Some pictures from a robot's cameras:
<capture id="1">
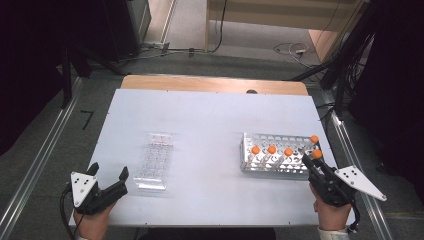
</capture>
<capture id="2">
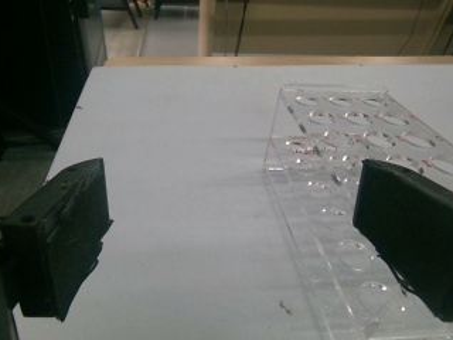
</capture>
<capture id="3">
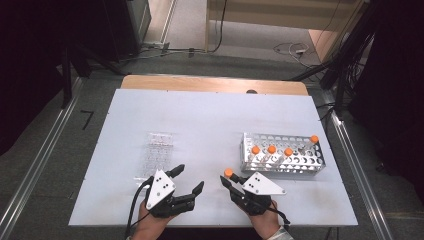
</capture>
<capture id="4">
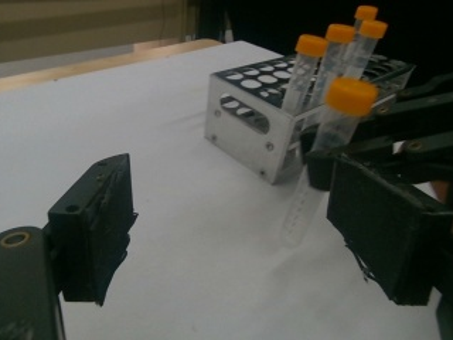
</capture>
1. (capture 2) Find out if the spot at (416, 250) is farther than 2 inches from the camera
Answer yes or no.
Yes.
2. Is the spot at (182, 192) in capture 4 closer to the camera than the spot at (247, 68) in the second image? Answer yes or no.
Yes.
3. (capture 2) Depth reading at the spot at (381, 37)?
63.5 inches.
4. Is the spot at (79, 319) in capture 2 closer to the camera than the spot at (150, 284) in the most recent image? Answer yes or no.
Yes.
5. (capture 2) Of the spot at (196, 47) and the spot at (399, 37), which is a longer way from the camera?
The spot at (196, 47).
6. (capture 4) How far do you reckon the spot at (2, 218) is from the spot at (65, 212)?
8.2 inches.
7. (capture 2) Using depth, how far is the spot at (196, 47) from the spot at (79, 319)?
110.5 inches.
